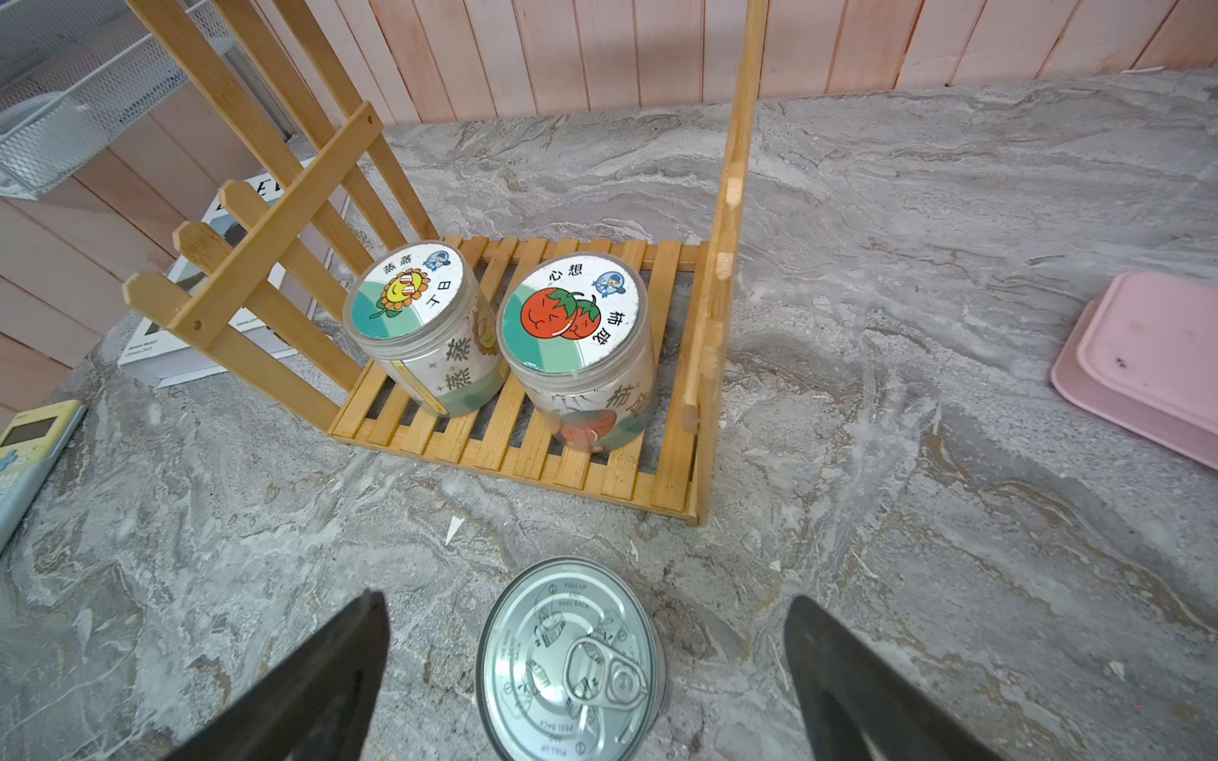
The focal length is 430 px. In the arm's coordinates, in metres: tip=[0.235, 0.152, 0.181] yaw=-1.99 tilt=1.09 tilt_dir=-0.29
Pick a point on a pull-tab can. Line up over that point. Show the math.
Pull-tab can: at (573, 672)
Spot straight below the gripper: (640, 650)
Offset right in the image ≈ -0.028 m
Offset up in the image ≈ -0.007 m
Image right, in the arm's axes = (cos(yaw), sin(yaw)) = (cos(-1.99), sin(-1.99)) = (-0.407, -0.913)
Image up, in the arm's axes = (-sin(yaw), cos(yaw)) = (0.913, -0.407)
Move = offset right × image right + offset up × image up = -0.028 × (-0.407, -0.913) + (-0.007) × (0.913, -0.407) = (0.005, 0.028) m
New position = tip + move = (0.235, 0.152) + (0.005, 0.028) = (0.240, 0.180) m
Length of the move = √(0.005² + 0.028²) = 0.028 m
Lined up already (within 0.02 m)? 0.028 ≥ 0.02, so no
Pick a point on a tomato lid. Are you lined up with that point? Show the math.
Tomato lid: at (568, 318)
Spot straight below the gripper: (640, 650)
Offset right in the image ≈ -0.026 m
Offset up in the image ≈ 0.139 m
Image right, in the arm's axes = (cos(yaw), sin(yaw)) = (cos(-1.99), sin(-1.99)) = (-0.407, -0.913)
Image up, in the arm's axes = (-sin(yaw), cos(yaw)) = (0.913, -0.407)
Move = offset right × image right + offset up × image up = -0.026 × (-0.407, -0.913) + 0.139 × (0.913, -0.407) = (0.137, -0.033) m
New position = tip + move = (0.235, 0.152) + (0.137, -0.033) = (0.372, 0.119) m
Length of the move = √(0.137² + (-0.033)²) = 0.141 m
Lined up (within 0.02 m)? 0.141 ≥ 0.02, so no
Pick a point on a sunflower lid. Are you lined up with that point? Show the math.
Sunflower lid: at (408, 286)
Spot straight below the gripper: (640, 650)
Offset right in the image ≈ -0.131 m
Offset up in the image ≈ 0.181 m
Image right, in the arm's axes = (cos(yaw), sin(yaw)) = (cos(-1.99), sin(-1.99)) = (-0.407, -0.913)
Image up, in the arm's axes = (-sin(yaw), cos(yaw)) = (0.913, -0.407)
Move = offset right × image right + offset up × image up = -0.131 × (-0.407, -0.913) + 0.181 × (0.913, -0.407) = (0.219, 0.046) m
New position = tip + move = (0.235, 0.152) + (0.219, 0.046) = (0.454, 0.198) m
Length of the move = √(0.219² + 0.046²) = 0.224 m
Lined up (within 0.02 m)? 0.224 ≥ 0.02, so no
